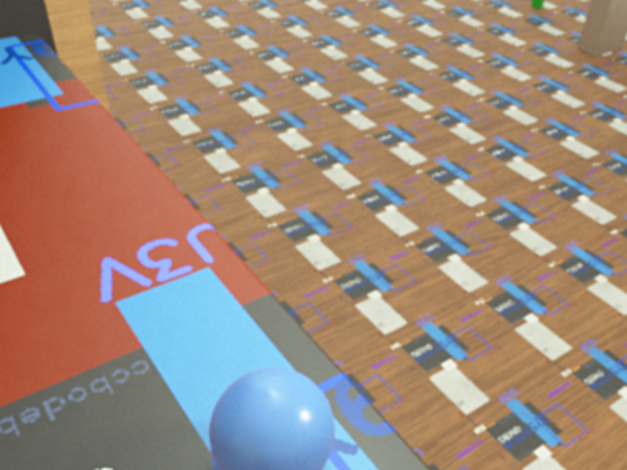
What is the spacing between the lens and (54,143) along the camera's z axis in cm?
38.1

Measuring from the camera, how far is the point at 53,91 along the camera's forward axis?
1.423 feet

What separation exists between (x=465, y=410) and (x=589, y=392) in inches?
9.02

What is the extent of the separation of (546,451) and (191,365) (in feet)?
2.964

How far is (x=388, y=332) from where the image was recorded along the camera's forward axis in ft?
3.927

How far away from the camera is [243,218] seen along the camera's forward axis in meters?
1.474

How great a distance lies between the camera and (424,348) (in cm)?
116.7

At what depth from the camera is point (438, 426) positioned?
1.030 metres

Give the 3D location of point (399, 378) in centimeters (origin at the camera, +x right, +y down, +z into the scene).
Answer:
(15.0, 25.2, 110.9)

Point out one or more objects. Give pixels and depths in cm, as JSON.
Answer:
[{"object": "ball", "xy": [272, 432], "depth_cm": 18.4}]

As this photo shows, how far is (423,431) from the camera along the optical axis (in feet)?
3.355

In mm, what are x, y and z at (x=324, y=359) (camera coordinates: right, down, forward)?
(5, 50, 254)

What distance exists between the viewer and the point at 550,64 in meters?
2.235
